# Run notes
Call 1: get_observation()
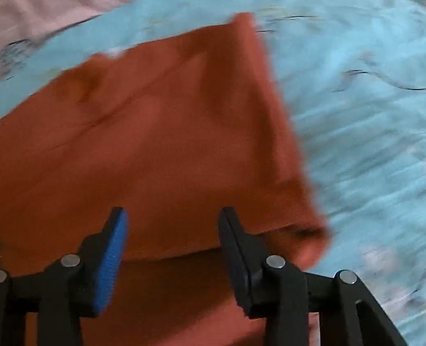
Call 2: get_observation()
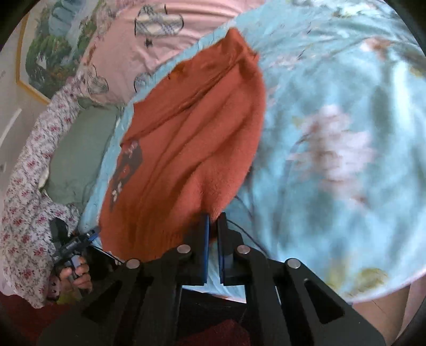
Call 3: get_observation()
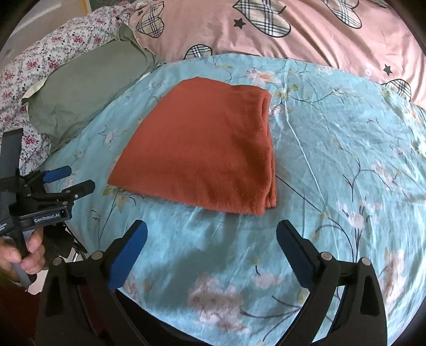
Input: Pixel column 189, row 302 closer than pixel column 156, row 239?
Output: Yep.
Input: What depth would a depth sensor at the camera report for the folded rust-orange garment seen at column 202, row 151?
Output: 21.4 cm.
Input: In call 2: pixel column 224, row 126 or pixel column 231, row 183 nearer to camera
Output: Pixel column 231, row 183.
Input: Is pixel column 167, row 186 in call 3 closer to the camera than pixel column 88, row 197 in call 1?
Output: Yep.
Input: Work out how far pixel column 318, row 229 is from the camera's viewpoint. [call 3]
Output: 13.4 cm.
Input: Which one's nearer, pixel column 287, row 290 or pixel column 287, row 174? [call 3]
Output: Pixel column 287, row 290.
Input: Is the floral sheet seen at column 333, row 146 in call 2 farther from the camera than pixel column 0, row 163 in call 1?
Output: Nope.
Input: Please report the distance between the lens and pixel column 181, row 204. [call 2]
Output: 13.8 cm.
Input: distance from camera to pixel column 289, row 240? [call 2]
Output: 8.9 cm.
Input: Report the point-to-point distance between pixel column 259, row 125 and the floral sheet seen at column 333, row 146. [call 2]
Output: 7.0 cm.
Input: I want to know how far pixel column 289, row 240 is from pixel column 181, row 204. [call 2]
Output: 9.2 cm.
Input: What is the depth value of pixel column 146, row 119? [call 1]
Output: 23.8 cm.
